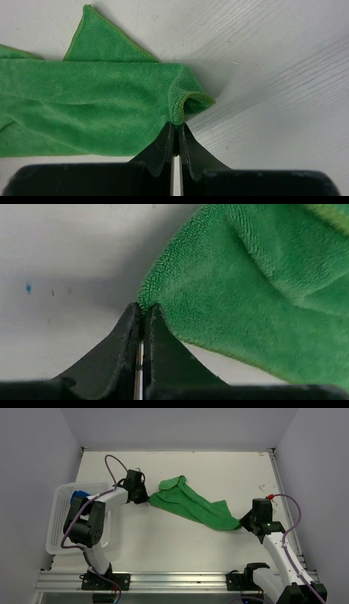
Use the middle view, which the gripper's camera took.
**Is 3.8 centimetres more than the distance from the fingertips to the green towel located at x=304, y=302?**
no

